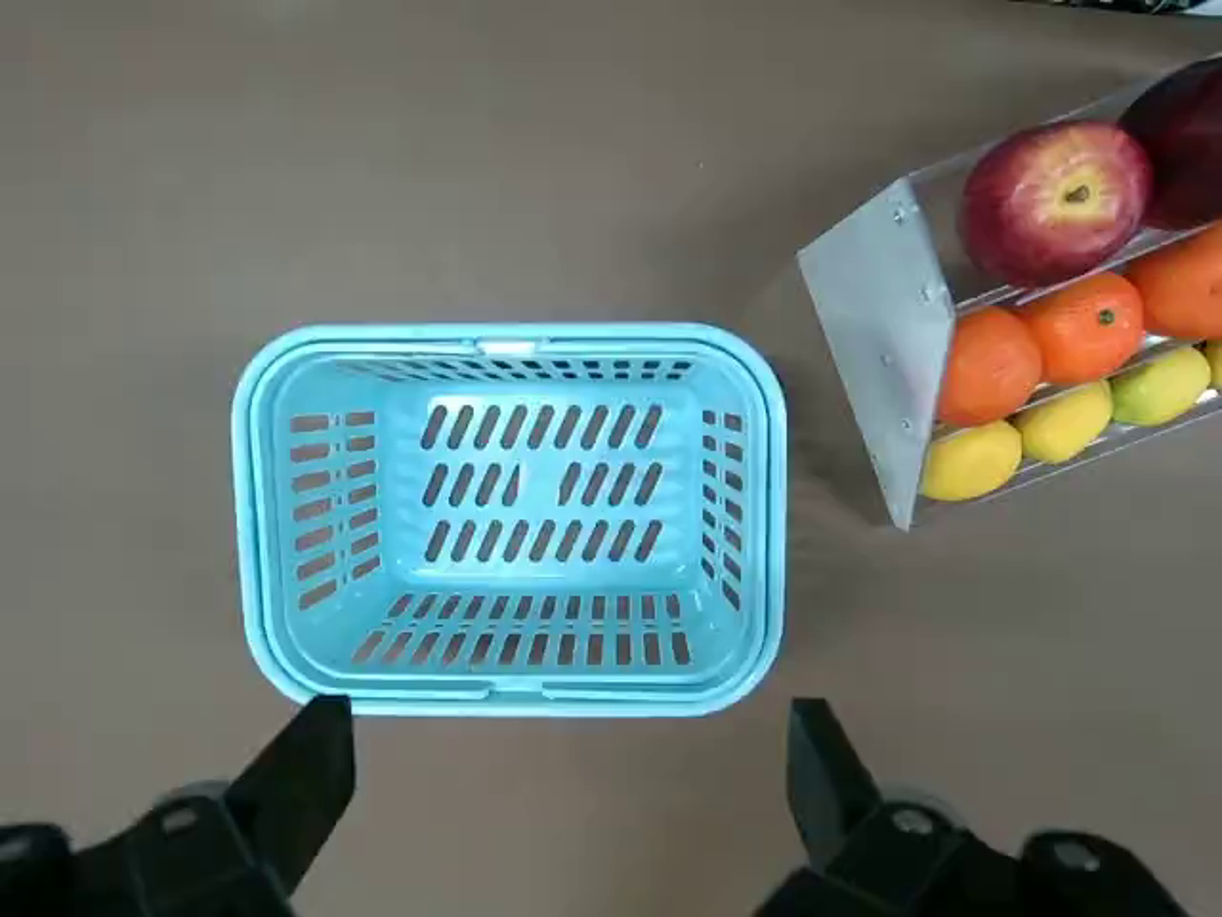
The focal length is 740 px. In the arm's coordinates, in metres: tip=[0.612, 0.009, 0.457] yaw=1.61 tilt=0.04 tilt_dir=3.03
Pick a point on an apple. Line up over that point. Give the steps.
Apple: at (1058, 195)
Where the gripper would land: (610, 485)
Gap right in the picture ≈ 0.211 m
Gap up in the picture ≈ 0.160 m
Picture right, in the arm's axes = (cos(yaw), sin(yaw)) = (cos(1.61), sin(1.61)) = (-0.039, 0.999)
Picture up, in the arm's axes = (-sin(yaw), cos(yaw)) = (-0.999, -0.039)
Move = gap right × picture right + gap up × picture up = 0.211 × (-0.039, 0.999) + 0.160 × (-0.999, -0.039) = (-0.168, 0.205) m
Target = tip + move = (0.612, 0.009) + (-0.168, 0.205) = (0.444, 0.214) m
Length of the move = √((-0.168)² + 0.205²) = 0.265 m
Already lined up (within 0.02 m)? 0.265 ≥ 0.02, so no
